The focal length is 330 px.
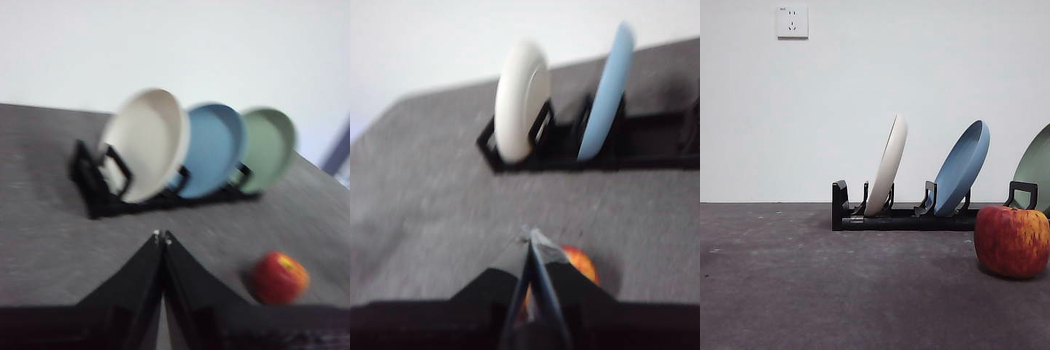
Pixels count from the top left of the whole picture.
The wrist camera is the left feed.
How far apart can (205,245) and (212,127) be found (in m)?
0.23

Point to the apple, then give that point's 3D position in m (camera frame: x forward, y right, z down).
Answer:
(280, 277), at (0.461, 0.144, 0.140)

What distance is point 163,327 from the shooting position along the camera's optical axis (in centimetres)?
39.6

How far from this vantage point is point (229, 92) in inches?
40.80

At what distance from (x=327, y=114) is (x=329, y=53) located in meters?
0.28

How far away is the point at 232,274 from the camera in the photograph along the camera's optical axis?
520mm

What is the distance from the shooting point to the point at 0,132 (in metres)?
0.63

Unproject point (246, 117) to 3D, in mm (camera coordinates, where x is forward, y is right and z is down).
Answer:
(745, 160, -129)

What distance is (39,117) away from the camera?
73.6cm

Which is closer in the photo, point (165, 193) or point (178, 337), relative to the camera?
point (178, 337)

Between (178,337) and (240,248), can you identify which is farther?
(240,248)

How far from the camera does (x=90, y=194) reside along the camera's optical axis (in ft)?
1.72

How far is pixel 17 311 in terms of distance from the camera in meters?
0.06

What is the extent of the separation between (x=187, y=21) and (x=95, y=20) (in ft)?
0.76

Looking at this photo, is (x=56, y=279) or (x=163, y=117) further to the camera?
(x=163, y=117)

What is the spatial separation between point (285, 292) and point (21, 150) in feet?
1.65

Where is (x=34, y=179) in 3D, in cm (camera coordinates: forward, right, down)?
(54.8, -23.5, 0.7)

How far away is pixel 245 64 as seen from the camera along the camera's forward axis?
0.99 meters
